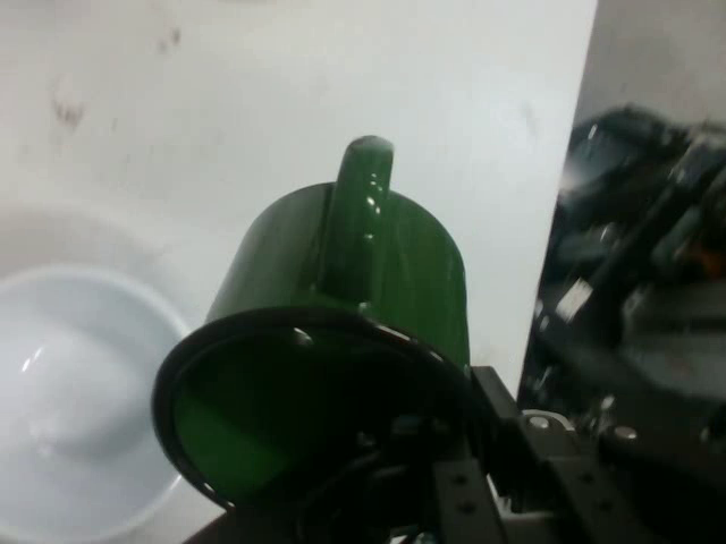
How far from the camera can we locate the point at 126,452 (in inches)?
16.69

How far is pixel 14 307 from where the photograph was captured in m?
0.408

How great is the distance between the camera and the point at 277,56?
1.556ft

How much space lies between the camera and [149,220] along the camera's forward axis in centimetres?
45.3

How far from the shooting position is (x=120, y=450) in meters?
0.424

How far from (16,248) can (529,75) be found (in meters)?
0.371

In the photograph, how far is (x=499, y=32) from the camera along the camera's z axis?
50.4cm

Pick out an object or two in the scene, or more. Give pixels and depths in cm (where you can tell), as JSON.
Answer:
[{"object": "bowl", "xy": [79, 398], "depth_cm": 42.3}, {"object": "green mug", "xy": [342, 329]}]

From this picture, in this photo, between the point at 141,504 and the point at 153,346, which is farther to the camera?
the point at 153,346

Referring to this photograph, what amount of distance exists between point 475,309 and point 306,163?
0.517 ft

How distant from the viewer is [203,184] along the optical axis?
1.510 ft

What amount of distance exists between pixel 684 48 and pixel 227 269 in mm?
1045

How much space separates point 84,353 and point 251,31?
24.0cm

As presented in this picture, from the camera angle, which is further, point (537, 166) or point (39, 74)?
point (537, 166)

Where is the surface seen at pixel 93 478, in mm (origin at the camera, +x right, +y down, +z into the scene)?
(-162, 125, 416)

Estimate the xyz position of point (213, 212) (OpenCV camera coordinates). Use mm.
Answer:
(-100, -40, 460)

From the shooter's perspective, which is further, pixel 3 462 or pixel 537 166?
pixel 537 166

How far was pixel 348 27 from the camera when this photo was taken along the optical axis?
0.484 m
